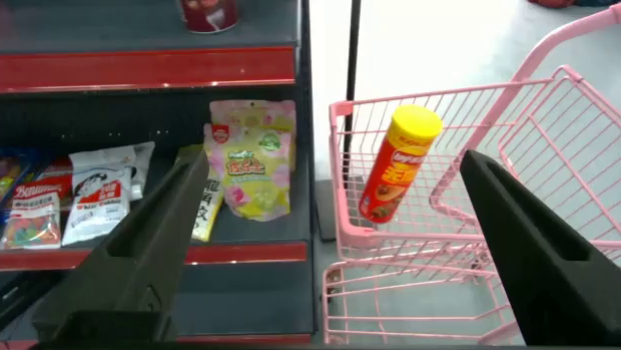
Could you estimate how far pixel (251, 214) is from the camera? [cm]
69.0

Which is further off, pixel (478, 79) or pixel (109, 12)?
pixel (478, 79)

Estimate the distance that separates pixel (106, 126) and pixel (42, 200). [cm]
21.3

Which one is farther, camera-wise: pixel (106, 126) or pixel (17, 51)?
pixel (106, 126)

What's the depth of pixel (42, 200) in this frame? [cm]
70.5

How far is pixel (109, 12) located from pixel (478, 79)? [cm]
214.1

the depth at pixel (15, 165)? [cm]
78.4

